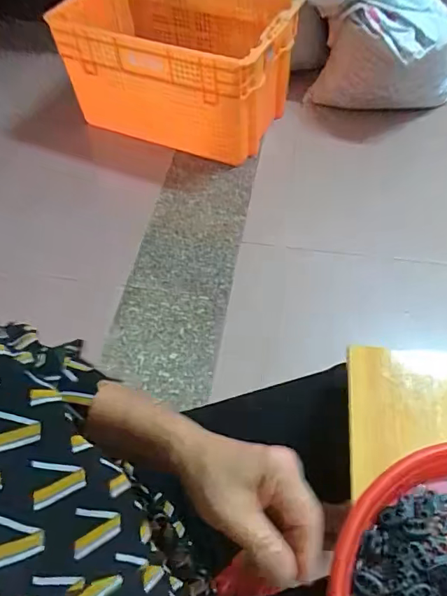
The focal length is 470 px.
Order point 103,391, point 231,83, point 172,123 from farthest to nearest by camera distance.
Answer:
point 172,123, point 231,83, point 103,391

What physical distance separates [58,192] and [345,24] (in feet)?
3.398

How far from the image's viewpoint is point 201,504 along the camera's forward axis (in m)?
0.307

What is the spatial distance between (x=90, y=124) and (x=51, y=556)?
1487 mm

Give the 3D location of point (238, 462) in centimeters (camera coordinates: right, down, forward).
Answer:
(1.0, 10.9, 30.9)

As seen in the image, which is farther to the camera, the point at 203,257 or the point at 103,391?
the point at 203,257

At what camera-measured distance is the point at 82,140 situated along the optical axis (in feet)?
5.128

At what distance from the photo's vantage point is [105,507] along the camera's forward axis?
0.814ft

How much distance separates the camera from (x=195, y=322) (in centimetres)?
107.6

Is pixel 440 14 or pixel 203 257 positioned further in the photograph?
pixel 440 14

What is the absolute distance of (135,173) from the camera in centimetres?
139.6

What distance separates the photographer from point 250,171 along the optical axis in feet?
4.574

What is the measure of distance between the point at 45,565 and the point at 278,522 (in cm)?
14.3

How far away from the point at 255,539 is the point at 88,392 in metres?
0.164

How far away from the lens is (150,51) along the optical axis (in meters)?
1.177

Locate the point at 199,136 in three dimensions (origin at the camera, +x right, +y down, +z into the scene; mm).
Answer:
(-68, -461, 1363)

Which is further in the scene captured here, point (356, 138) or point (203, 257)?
point (356, 138)

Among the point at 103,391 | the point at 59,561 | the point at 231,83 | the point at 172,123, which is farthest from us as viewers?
the point at 172,123

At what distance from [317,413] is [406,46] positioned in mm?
1220

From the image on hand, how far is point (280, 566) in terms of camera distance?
28.7cm

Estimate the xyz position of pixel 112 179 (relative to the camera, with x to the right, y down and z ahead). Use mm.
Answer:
(-332, -354, 1441)

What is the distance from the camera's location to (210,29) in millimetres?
1480

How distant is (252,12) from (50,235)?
0.950m
